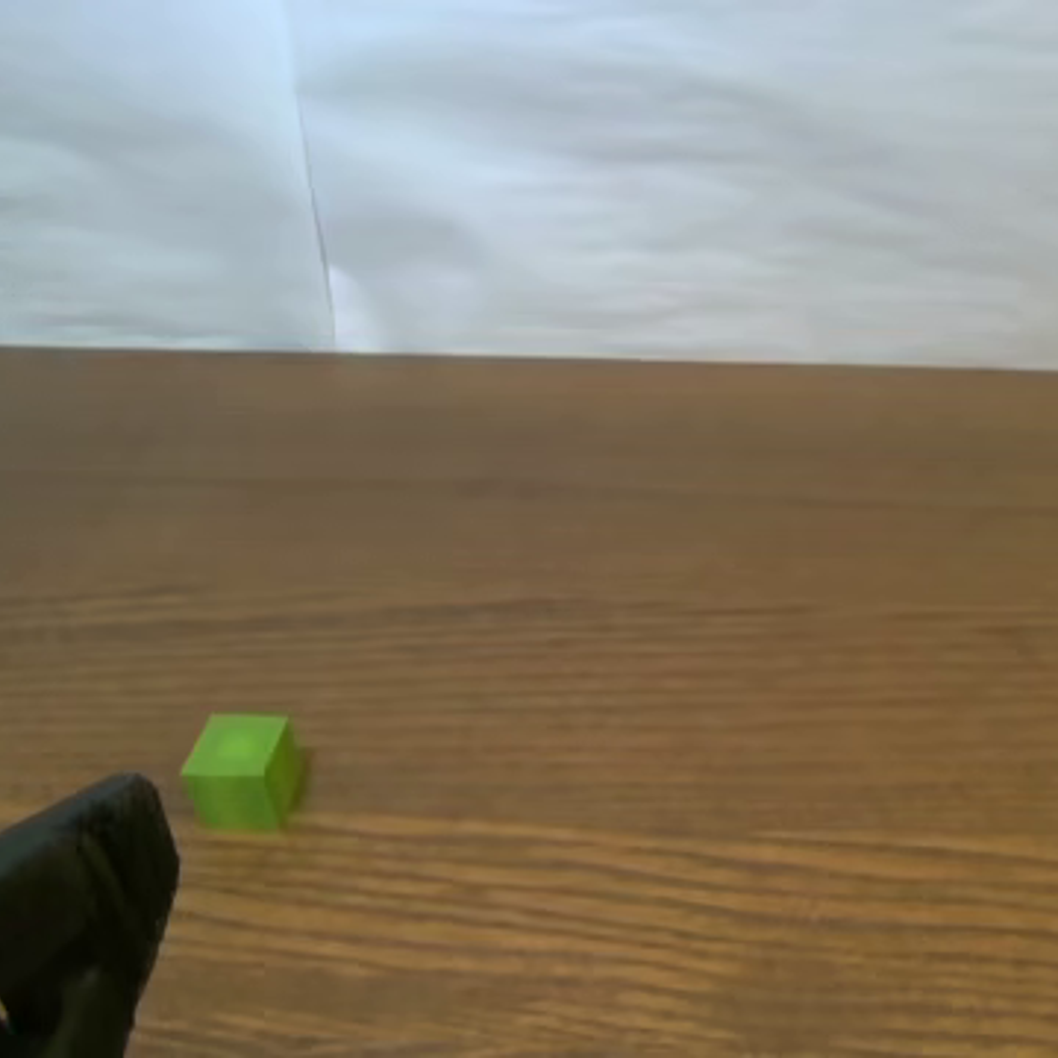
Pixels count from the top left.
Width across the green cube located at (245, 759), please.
4 cm
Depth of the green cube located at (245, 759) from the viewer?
30 cm
